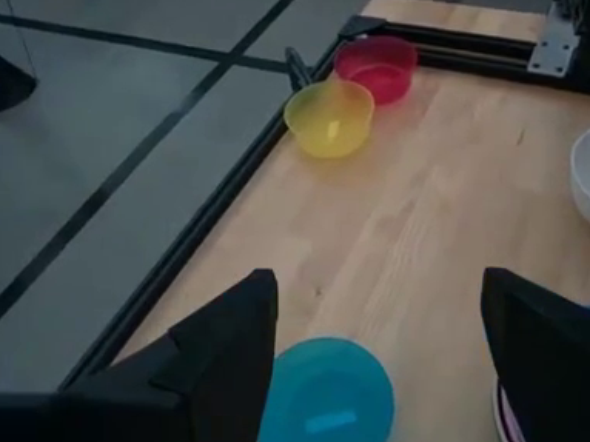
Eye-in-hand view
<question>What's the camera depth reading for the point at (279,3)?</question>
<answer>8.0 feet</answer>
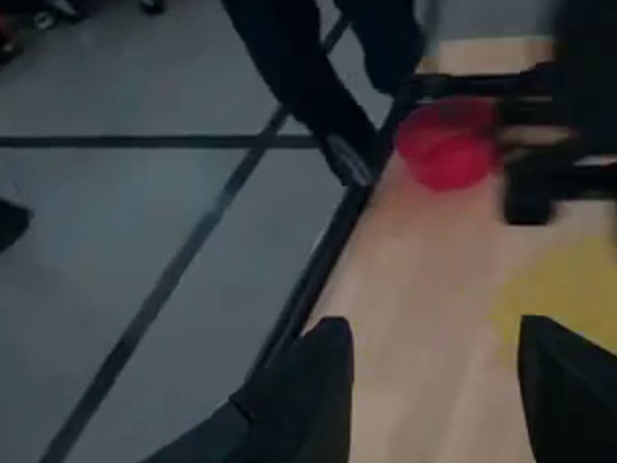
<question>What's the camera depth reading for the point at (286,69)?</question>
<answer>3.9 feet</answer>
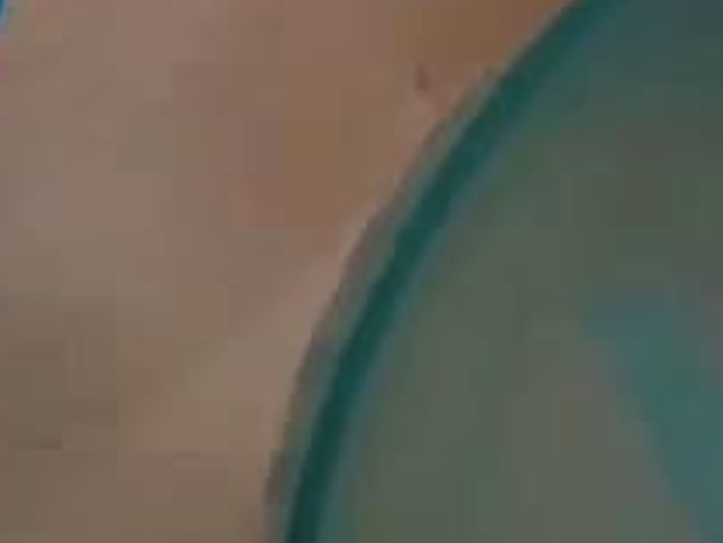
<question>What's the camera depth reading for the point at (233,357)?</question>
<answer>0.7 feet</answer>
